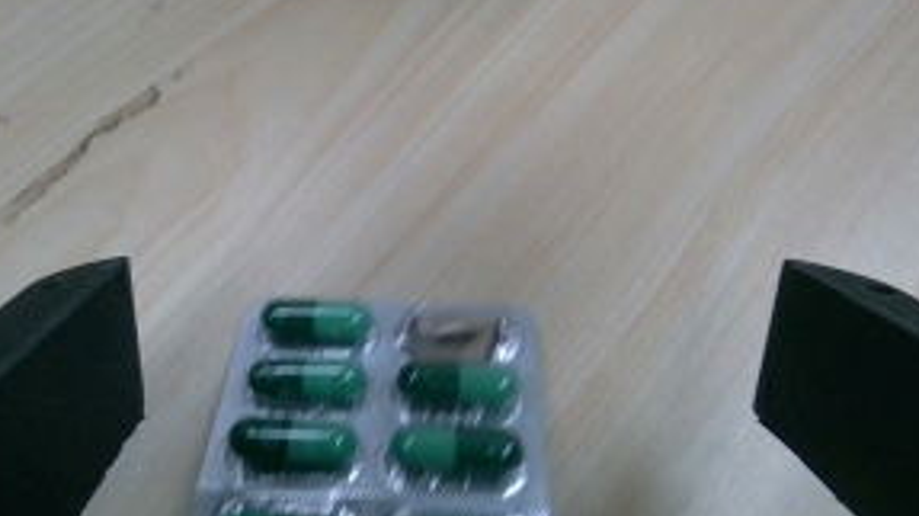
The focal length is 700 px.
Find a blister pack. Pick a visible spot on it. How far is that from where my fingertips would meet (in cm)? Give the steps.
Where the fingertips would meet: at (446, 286), depth ≈ 11.4 cm
Blister pack: at (376, 459), depth ≈ 11.5 cm
Forward = object depth - fingertip depth = 11.5 - 11.4 = 0.1 cm
Right of the fingertips ≈ -1.1 cm
Down from the fingertips ≈ 2.9 cm
Distance = √(forward² + right² + down²) = √(0.1² + (-1.1)² + 2.9²) = 3.1 cm
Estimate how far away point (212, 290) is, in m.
0.143
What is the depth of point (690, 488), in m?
0.121
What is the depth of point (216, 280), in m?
0.144
